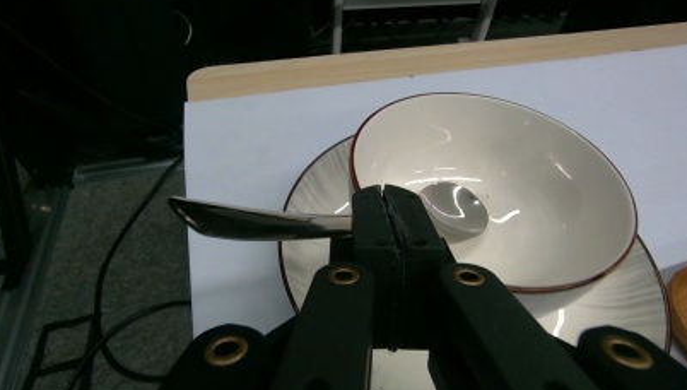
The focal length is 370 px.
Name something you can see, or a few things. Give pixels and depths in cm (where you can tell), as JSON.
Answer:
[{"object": "white plate", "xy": [317, 187], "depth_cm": 20.5}, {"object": "white bowl", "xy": [535, 159], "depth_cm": 18.4}, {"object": "metal spoon", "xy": [243, 221]}]

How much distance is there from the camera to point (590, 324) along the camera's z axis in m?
0.174

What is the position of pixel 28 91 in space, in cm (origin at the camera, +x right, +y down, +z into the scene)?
(-81.8, -26.9, 97.2)

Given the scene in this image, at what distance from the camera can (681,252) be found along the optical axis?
224 mm

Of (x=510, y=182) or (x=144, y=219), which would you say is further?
(x=144, y=219)

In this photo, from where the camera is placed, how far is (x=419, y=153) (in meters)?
0.196

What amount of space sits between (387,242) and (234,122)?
0.755 feet

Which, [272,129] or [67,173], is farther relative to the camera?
[67,173]

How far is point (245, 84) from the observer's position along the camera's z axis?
362 millimetres

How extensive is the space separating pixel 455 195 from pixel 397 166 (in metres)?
0.034

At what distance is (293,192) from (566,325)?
150mm

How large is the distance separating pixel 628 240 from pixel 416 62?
327 mm

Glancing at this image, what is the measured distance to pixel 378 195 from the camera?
0.117 meters

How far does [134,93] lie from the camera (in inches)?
44.12

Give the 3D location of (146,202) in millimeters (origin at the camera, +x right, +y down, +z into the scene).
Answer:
(-565, 22, 1071)

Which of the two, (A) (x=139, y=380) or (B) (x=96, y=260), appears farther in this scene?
(B) (x=96, y=260)

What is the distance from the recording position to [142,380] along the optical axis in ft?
2.528

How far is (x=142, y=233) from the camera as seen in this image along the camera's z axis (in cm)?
101.3
